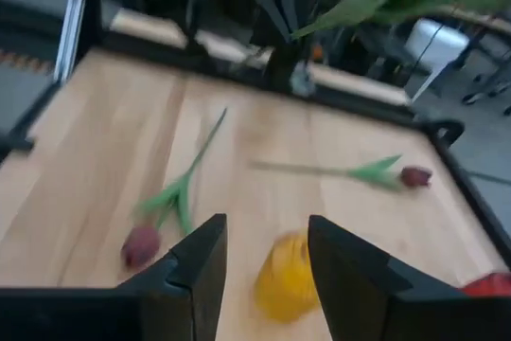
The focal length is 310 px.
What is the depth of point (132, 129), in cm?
45.3
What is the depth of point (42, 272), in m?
0.292
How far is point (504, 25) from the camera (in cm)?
272.9
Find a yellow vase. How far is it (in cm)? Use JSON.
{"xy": [286, 289], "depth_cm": 26.9}
